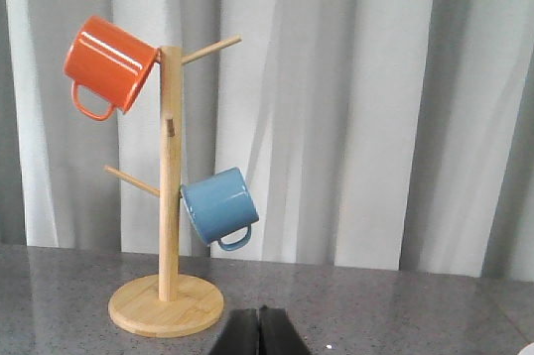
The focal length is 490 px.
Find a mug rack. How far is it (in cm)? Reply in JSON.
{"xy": [167, 302], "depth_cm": 56.4}
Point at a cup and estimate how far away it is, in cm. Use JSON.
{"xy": [107, 61], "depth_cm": 44.6}
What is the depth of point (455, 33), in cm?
61.7
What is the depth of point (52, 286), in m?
0.60
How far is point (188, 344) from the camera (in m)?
0.51
